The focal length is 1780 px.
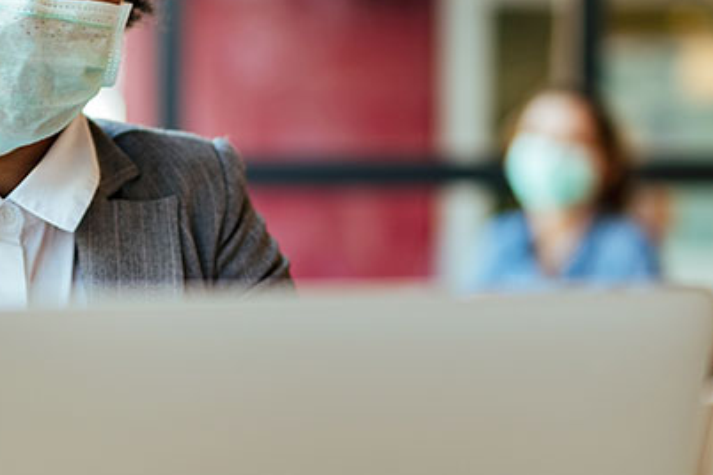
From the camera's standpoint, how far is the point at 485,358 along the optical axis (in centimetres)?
80

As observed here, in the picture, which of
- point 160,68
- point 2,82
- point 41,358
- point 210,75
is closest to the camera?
point 41,358

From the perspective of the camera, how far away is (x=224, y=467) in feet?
2.51

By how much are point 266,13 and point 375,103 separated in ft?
1.38

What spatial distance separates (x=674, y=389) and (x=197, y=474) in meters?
0.24

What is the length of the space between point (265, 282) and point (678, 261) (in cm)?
400

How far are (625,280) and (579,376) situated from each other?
284 cm

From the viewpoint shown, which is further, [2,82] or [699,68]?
[699,68]

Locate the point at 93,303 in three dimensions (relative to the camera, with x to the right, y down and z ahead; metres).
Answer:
(-0.11, 0.03, 0.74)

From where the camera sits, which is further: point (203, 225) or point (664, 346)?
point (203, 225)

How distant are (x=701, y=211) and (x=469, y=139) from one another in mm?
728

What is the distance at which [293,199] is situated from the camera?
4593 mm

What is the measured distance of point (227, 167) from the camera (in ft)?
5.21

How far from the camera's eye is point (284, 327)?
0.77 meters

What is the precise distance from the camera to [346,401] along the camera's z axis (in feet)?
2.56

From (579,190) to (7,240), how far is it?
2482mm

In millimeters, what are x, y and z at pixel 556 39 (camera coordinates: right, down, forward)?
(551, -550, 5000)

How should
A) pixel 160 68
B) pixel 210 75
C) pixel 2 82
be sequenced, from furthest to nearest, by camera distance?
1. pixel 210 75
2. pixel 160 68
3. pixel 2 82

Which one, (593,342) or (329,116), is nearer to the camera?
(593,342)

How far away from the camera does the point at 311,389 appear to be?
78cm

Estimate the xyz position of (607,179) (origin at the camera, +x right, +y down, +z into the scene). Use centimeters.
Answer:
(52, -12, 380)

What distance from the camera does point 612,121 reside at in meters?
3.85

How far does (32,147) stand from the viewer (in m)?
1.46
